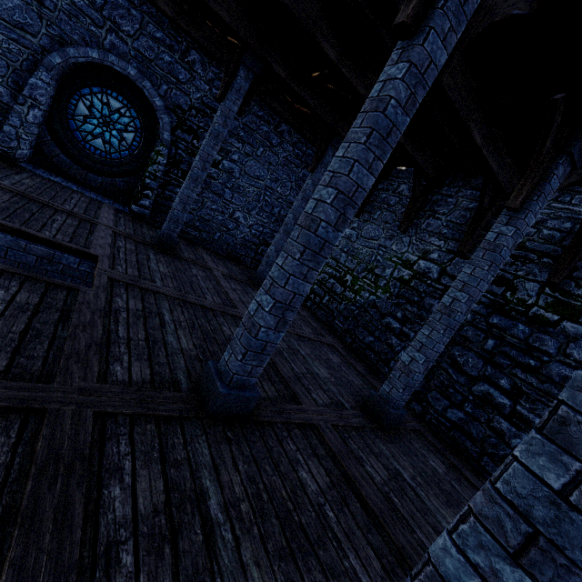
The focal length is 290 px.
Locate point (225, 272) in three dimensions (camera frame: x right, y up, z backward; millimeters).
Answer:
(-2090, 591, -9227)

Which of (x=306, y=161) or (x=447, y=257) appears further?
(x=306, y=161)

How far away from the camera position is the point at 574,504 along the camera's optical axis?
1064 millimetres

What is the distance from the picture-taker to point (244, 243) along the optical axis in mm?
12117

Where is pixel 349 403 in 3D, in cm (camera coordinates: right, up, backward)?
(107, -205, -532)

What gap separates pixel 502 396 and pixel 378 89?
5879 millimetres

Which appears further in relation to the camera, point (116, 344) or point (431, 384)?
point (431, 384)

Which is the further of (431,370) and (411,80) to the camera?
(431,370)

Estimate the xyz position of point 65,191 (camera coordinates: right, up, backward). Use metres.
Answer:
(-6.35, 2.80, -8.17)

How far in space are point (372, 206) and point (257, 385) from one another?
8.43 meters

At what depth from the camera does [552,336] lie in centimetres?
565

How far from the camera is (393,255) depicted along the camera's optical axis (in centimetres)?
920

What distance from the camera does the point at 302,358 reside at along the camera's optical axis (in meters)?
6.10

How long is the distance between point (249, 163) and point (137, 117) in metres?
3.89

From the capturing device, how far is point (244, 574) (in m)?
1.96

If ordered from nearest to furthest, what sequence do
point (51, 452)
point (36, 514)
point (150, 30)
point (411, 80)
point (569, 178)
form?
1. point (36, 514)
2. point (51, 452)
3. point (411, 80)
4. point (569, 178)
5. point (150, 30)

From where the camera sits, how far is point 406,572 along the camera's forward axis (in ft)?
8.72

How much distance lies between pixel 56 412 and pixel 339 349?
21.9ft

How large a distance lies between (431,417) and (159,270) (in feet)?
22.3

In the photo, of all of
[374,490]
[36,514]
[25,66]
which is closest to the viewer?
[36,514]

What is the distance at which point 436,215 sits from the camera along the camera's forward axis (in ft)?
27.9

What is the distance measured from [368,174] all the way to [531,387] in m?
5.42

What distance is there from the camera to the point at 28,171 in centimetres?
809
